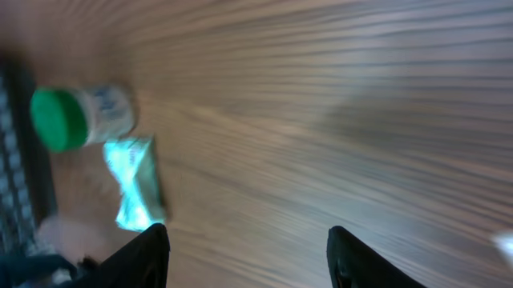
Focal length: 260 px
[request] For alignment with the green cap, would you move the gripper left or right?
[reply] Left
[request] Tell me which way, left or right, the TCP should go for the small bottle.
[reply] Left
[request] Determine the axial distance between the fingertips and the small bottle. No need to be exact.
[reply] 18cm
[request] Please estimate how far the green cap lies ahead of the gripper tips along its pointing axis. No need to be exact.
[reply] 17cm
